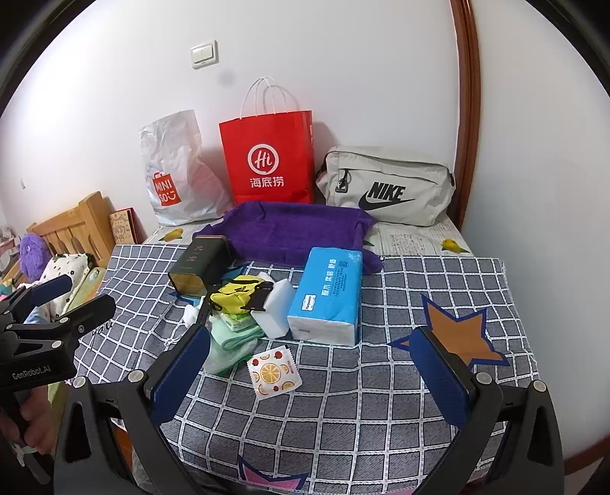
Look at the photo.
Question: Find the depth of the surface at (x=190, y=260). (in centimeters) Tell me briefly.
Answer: From the lens, the surface at (x=190, y=260) is about 39.0 cm away.

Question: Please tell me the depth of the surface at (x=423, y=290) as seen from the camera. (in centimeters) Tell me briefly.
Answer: Looking through the camera, the surface at (x=423, y=290) is about 38.2 cm away.

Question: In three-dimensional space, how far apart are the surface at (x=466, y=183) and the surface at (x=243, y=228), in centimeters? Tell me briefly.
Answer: Measured point to point, the surface at (x=466, y=183) and the surface at (x=243, y=228) are 71.0 cm apart.

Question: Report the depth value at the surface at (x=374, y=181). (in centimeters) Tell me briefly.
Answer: Measured from the camera, the surface at (x=374, y=181) is 54.2 cm away.

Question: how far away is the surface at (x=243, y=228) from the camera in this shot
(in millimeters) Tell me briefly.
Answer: The surface at (x=243, y=228) appears at a camera distance of 582 mm.

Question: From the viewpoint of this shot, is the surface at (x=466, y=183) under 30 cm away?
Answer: No.

